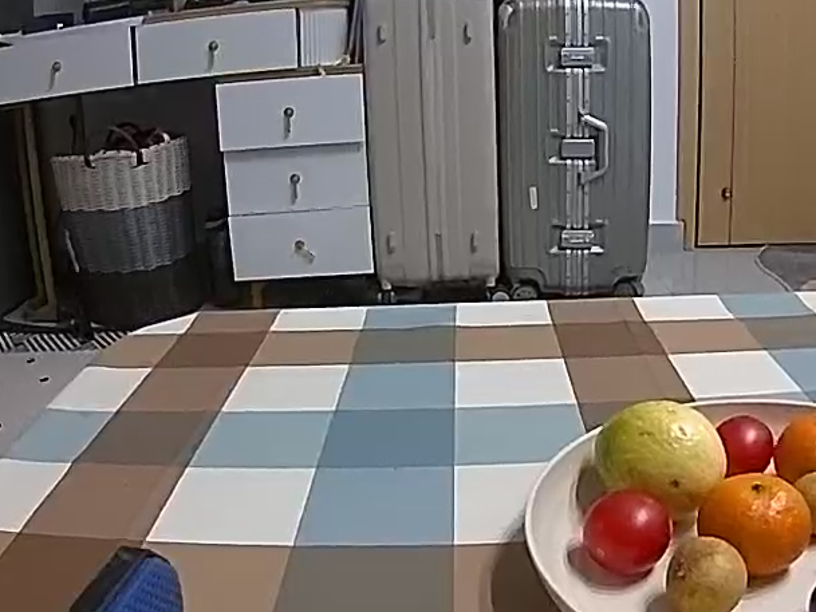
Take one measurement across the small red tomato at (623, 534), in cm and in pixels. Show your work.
Actual span ≈ 3.6 cm
Opposite edges: (596, 562), (658, 499)
Apparent span = sqrt((658 - 596)^2 + (562 - 499)^2) = 88 px
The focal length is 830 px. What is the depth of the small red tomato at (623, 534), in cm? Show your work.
Distance = focal length * actual span / apparent span = 830 * 3.6 / 88 = 34.0 cm
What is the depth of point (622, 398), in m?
0.51
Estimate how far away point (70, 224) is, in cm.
209.8
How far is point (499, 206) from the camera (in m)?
2.24
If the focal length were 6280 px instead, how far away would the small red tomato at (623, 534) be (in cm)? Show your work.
Distance = focal length * actual span / apparent span = 6280 * 3.6 / 88 = 256.9 cm
